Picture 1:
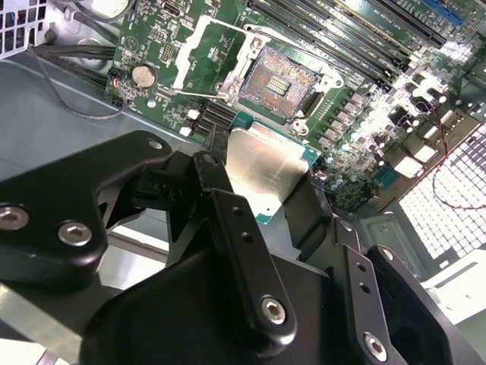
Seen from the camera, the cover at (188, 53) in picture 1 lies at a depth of 0.265 metres.
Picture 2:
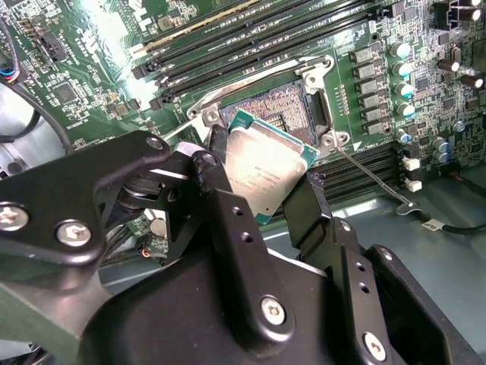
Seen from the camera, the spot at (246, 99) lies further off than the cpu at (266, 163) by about 0.057 metres.
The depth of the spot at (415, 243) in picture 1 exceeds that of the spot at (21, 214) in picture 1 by 0.210 metres.
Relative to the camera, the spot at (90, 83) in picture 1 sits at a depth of 0.297 metres.
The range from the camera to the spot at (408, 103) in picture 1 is 0.284 metres.
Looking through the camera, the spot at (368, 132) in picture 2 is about 0.212 metres away.
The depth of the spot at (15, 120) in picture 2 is 0.220 metres.
